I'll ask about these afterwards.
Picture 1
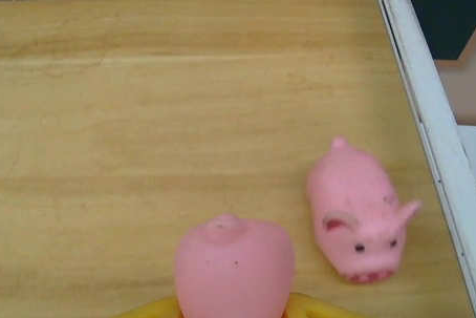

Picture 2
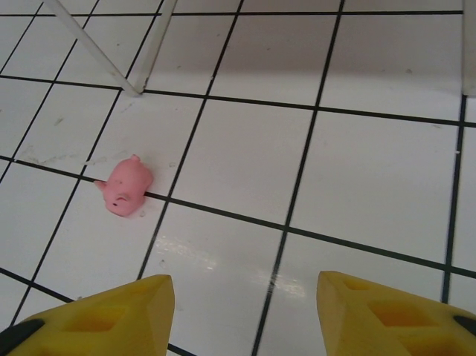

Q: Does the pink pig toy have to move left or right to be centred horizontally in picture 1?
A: left
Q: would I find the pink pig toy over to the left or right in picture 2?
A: left
